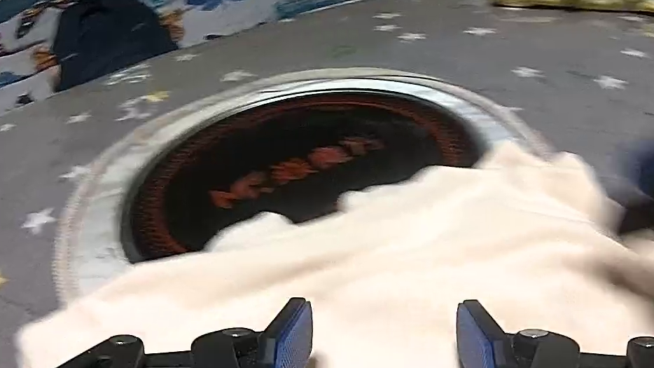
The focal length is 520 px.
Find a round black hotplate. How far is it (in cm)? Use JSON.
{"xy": [290, 155], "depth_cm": 32.5}
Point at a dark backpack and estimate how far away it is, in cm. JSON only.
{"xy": [107, 31], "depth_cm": 131.9}
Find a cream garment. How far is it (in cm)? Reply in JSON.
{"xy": [512, 234], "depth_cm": 20.0}
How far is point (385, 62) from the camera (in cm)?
43.8
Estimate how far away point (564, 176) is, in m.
0.249
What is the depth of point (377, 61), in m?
0.440
